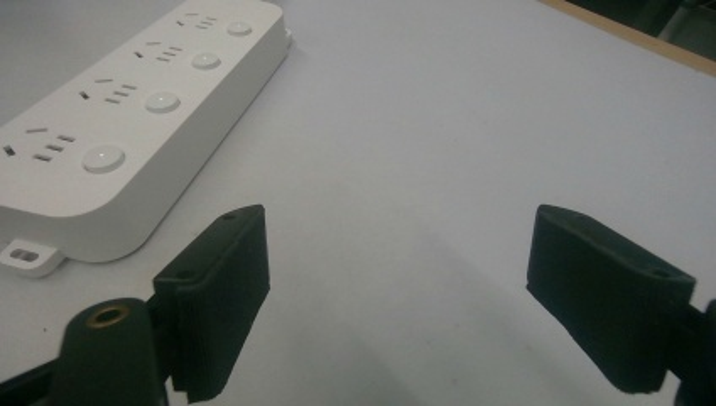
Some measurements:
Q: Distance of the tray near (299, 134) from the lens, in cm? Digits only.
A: Not found.
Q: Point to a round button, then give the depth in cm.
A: (103, 158), 14.9 centimeters
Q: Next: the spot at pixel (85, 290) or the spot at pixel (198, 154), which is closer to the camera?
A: spot at pixel (85, 290)
